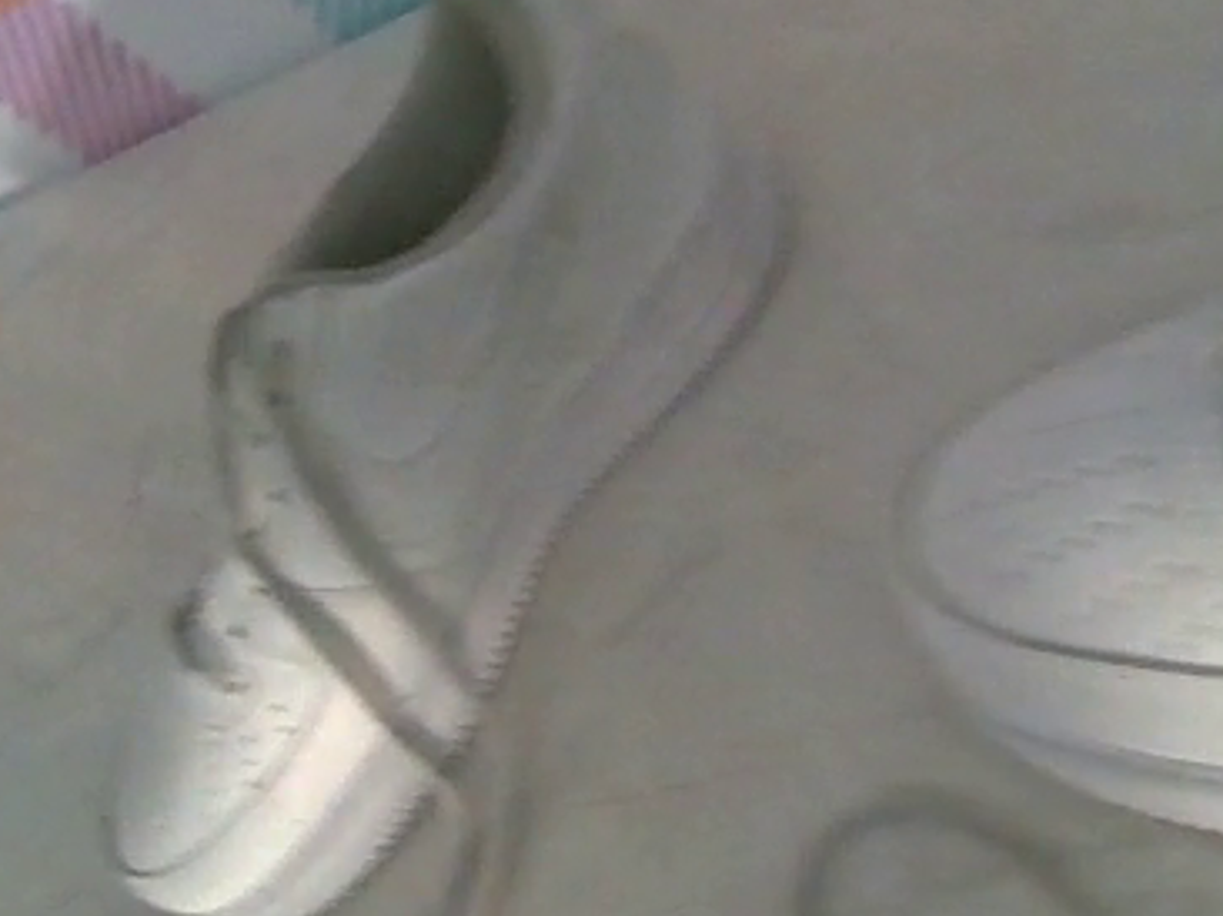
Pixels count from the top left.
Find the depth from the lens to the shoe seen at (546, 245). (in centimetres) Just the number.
32.4
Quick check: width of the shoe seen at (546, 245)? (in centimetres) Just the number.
10.9
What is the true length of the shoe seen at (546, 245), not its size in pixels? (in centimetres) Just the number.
27.0
